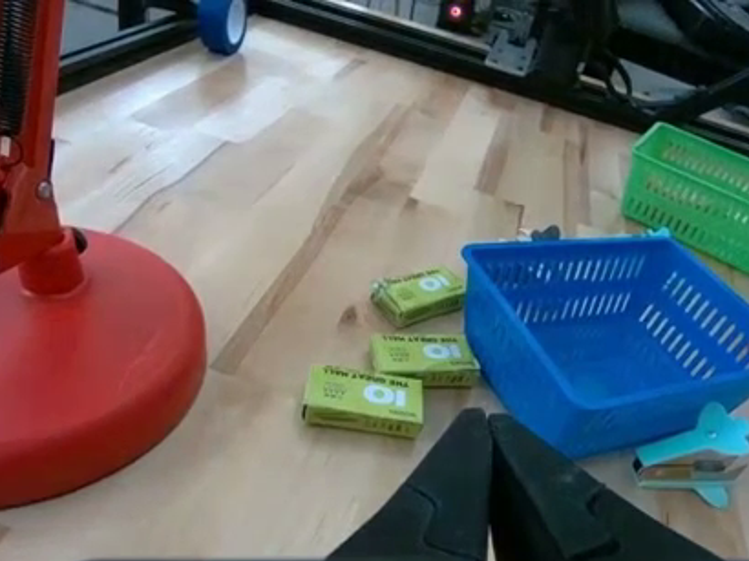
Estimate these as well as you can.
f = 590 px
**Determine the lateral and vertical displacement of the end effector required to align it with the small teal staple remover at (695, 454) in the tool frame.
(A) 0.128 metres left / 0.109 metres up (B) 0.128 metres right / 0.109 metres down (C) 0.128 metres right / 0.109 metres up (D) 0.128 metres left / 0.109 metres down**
(B)

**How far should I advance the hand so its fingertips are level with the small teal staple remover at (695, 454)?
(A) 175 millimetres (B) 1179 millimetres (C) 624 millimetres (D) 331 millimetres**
(A)

